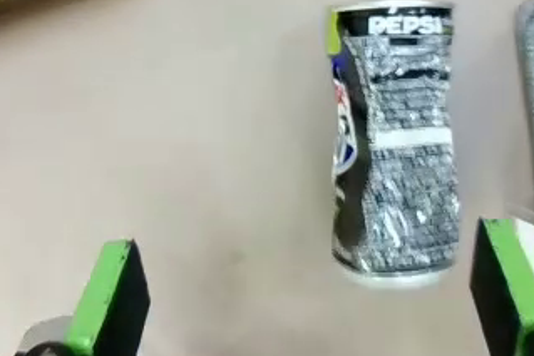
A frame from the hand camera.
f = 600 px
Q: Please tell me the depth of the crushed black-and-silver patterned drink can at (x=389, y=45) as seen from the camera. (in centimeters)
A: 21.4 cm
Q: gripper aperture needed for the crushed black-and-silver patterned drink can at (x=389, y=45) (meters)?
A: 0.047 m
